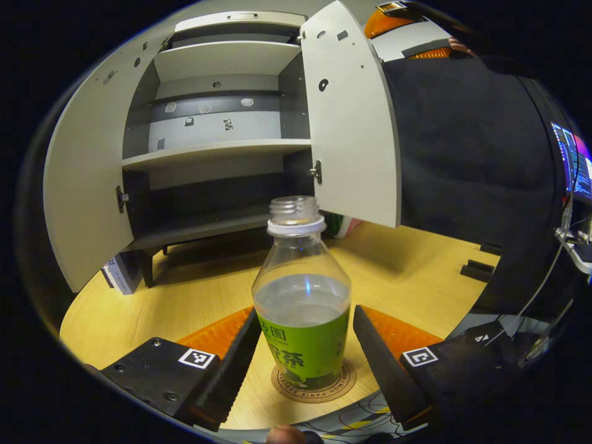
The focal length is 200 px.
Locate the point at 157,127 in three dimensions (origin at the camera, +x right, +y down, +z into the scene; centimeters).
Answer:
(-48.5, -37.2, 48.0)

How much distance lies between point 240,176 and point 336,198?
15.06 inches

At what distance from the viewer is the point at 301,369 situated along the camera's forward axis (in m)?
0.10

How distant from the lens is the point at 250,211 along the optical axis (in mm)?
545

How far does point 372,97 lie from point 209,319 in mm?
495

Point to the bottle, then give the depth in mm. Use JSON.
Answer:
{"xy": [303, 296], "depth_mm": 96}

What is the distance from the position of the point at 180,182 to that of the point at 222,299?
0.45 m

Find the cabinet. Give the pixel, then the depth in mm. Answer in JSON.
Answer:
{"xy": [221, 147], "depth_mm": 364}

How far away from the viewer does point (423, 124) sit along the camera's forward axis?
2.401 ft

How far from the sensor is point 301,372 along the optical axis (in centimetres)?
10.2

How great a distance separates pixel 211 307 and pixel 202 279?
0.12m

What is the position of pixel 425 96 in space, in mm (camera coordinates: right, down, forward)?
(701, -799, 691)

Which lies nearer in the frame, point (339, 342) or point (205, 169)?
point (339, 342)

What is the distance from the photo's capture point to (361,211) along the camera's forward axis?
0.34m

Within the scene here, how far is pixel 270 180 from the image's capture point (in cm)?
68.6

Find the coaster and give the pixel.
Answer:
(337, 386)

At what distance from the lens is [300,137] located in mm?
529

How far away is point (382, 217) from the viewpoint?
0.29 m

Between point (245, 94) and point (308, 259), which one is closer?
point (308, 259)

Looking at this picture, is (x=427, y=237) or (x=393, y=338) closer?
(x=393, y=338)
